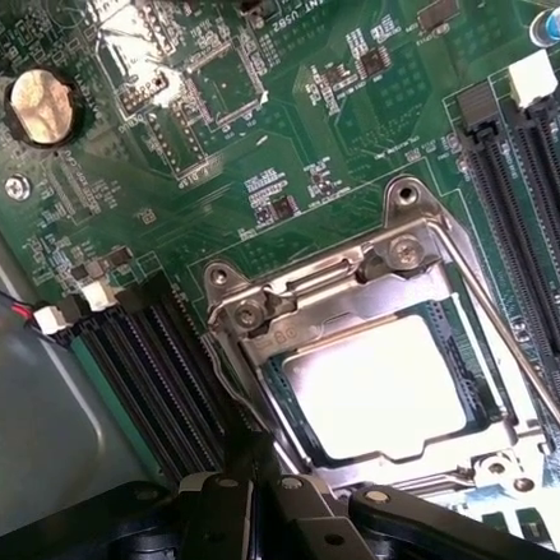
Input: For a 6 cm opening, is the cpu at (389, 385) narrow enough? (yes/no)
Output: yes
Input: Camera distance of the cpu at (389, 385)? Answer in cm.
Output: 14.2 cm
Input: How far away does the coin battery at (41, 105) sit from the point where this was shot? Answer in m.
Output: 0.143 m
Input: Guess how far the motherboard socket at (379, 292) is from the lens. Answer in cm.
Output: 13.3 cm
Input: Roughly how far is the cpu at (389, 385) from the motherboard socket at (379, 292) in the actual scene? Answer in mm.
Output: 28 mm
